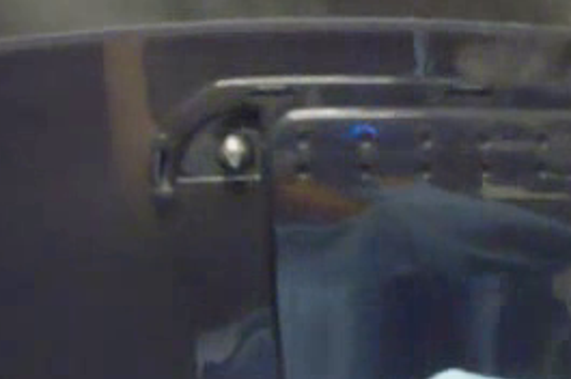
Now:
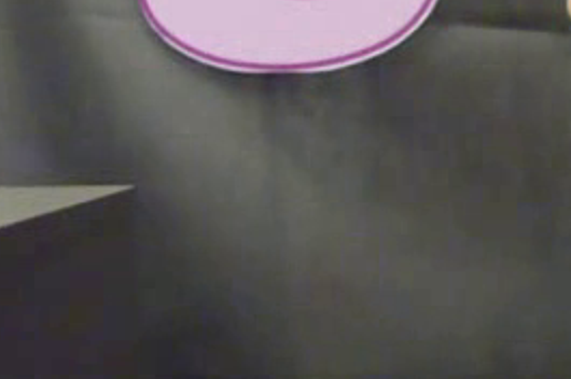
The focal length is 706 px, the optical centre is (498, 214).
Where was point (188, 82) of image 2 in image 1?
out of view
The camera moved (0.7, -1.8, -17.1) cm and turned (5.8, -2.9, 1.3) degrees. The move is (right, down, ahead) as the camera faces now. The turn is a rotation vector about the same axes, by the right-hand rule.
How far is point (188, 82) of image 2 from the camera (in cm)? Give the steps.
Same point in image 1: out of view, so can't triangulate
Depth ≈ 53.4 cm
